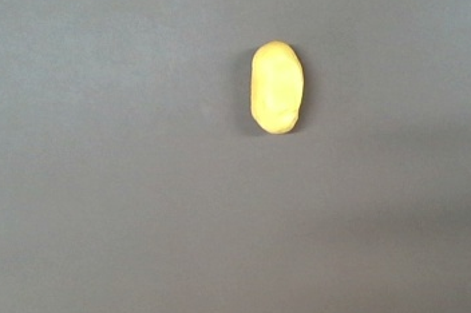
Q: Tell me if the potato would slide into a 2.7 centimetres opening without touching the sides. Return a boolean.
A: false
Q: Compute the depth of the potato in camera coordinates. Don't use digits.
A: fifty-one centimetres
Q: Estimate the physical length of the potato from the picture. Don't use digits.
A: nine centimetres
